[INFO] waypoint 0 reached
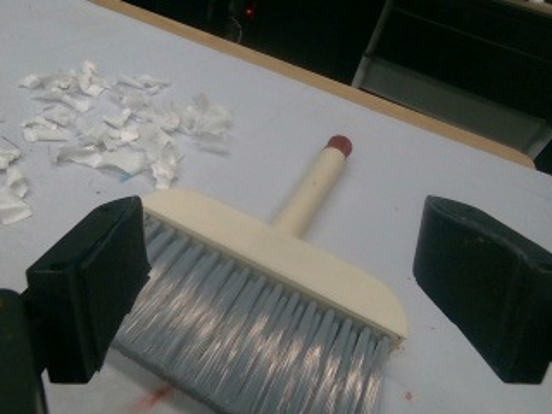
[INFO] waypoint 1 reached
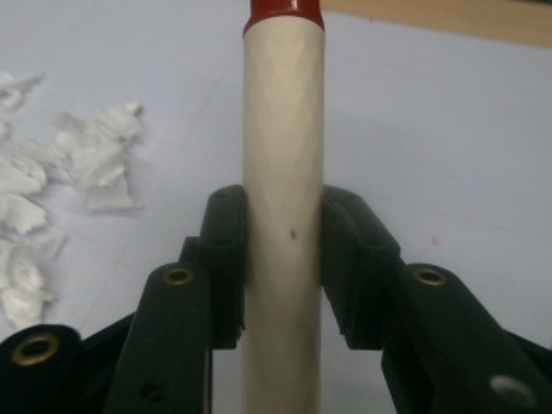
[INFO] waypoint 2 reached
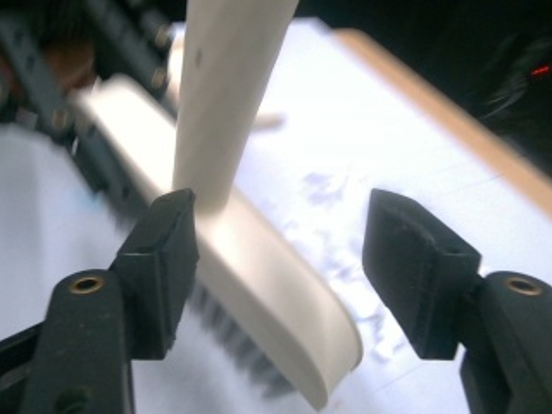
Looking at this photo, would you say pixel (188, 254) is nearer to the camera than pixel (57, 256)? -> yes
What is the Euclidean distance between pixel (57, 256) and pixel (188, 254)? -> 0.211 meters
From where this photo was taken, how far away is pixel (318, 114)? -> 0.444 meters
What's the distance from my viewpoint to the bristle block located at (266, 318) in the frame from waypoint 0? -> 0.183 meters
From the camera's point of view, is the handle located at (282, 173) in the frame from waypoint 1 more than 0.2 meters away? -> no
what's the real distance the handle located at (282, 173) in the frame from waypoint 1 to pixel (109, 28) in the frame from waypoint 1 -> 0.229 meters
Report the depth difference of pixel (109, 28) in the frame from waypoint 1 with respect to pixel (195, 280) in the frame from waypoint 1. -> 0.180 meters
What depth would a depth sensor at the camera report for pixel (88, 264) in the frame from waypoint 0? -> 0.066 meters
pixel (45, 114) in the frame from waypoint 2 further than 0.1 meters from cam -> yes
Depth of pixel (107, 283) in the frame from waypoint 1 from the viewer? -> 0.158 meters
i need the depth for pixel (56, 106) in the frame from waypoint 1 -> 0.213 meters
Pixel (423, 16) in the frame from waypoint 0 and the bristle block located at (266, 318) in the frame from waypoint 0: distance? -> 1.544 meters
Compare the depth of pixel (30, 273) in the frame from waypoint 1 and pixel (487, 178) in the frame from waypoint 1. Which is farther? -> pixel (487, 178) in the frame from waypoint 1
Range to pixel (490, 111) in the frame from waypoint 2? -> 1.714 meters
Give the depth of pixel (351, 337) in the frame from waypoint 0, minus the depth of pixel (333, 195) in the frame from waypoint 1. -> 0.088 meters
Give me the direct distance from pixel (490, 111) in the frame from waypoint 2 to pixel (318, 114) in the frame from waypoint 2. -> 1.586 meters
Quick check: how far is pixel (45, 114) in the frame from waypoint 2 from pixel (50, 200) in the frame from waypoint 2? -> 0.141 meters
